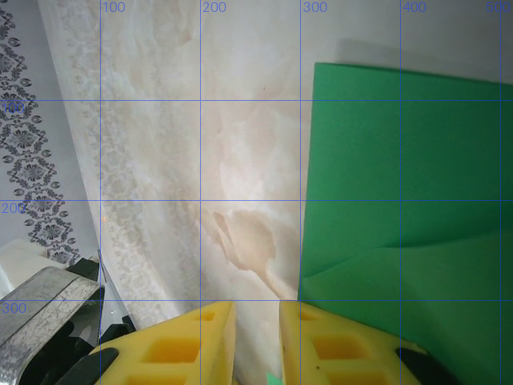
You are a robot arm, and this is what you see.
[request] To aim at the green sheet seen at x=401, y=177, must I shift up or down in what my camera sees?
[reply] Up.
